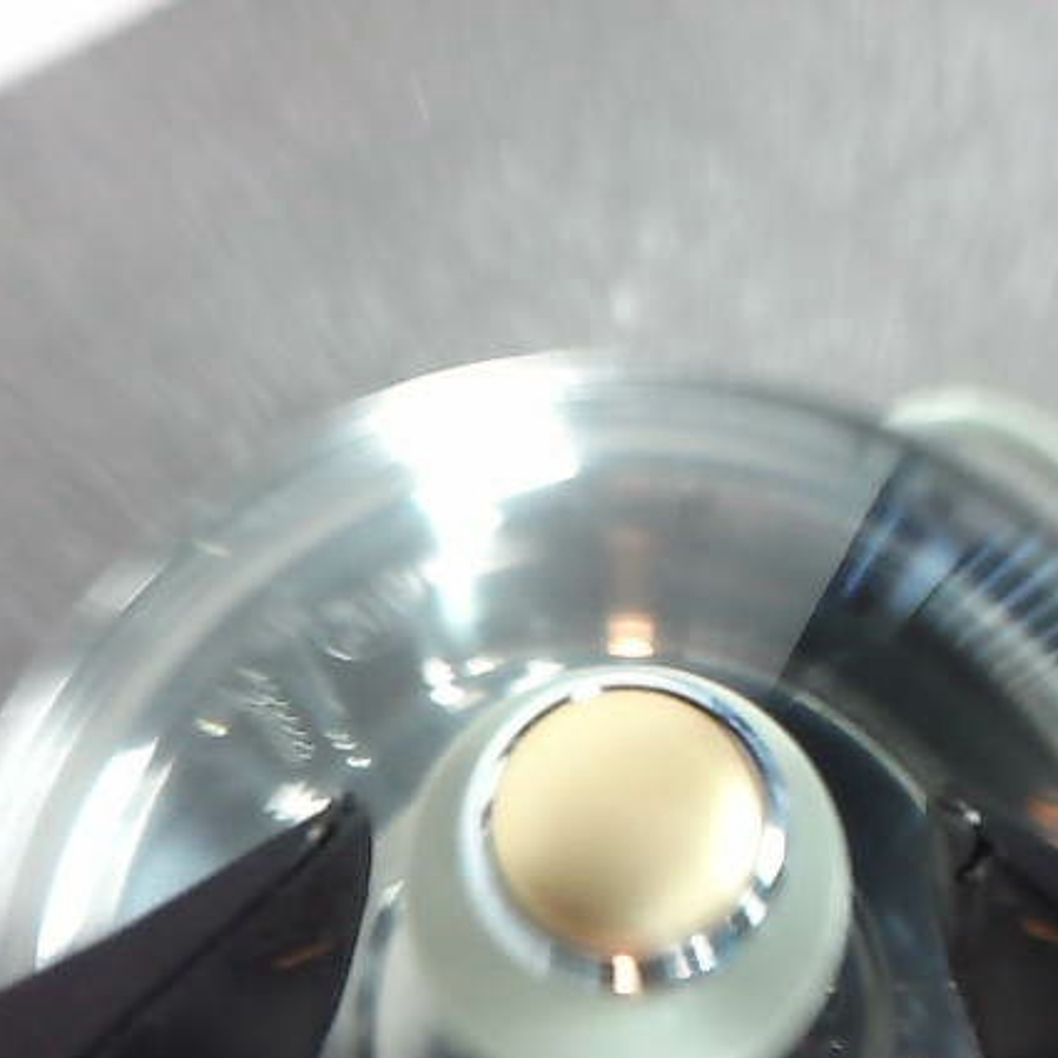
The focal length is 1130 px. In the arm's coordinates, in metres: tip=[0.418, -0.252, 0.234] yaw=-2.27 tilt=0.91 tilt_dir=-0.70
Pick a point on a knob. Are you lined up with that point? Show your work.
Knob: pixel (623, 907)
Spot straight below the gripper: (648, 896)
Offset right in the image ≈ -0.004 m
Offset up in the image ≈ -0.001 m
Image right, in the arm's axes = (cos(yaw), sin(yaw)) = (cos(-2.27), sin(-2.27)) = (-0.644, -0.765)
Image up, in the arm's axes = (-sin(yaw), cos(yaw)) = (0.765, -0.644)
Move = offset right * image right + offset up * image up = -0.004 * (-0.644, -0.765) + (-0.001) * (0.765, -0.644) = (0.002, 0.004) m
Goal = tip + move = (0.418, -0.252) + (0.002, 0.004) = (0.420, -0.248) m
Length of the move = sqrt(0.002^2 + 0.004^2) = 0.004 m
Lined up (within 0.02 m)? 0.004 < 0.02, so yes
